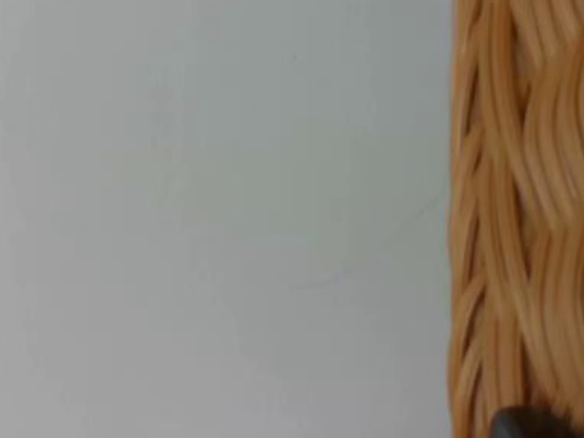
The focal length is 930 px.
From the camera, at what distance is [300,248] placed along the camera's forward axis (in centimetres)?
22.9

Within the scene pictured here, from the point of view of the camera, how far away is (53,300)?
0.206 metres

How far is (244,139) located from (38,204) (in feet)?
0.170

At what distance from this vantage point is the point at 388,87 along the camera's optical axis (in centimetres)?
24.3

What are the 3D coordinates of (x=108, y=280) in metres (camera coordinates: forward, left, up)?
(0.211, 0.042, -0.014)

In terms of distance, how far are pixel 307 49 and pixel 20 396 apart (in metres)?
0.108

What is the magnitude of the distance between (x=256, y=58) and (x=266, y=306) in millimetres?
61

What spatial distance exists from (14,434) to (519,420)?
0.406 ft

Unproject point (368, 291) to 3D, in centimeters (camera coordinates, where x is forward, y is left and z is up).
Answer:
(23.5, -1.9, -1.8)

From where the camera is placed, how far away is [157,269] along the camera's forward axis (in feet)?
0.706

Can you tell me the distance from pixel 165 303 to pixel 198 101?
0.049 metres

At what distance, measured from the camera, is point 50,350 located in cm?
20.4

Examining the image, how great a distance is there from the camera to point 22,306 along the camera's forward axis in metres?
0.203

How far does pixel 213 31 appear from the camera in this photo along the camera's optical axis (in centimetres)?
22.7

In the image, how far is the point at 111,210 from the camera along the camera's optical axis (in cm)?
21.2

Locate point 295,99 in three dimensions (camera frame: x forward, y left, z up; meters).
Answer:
(0.233, -0.001, 0.030)

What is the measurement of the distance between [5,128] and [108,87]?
2.6 centimetres

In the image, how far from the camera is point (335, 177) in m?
0.235
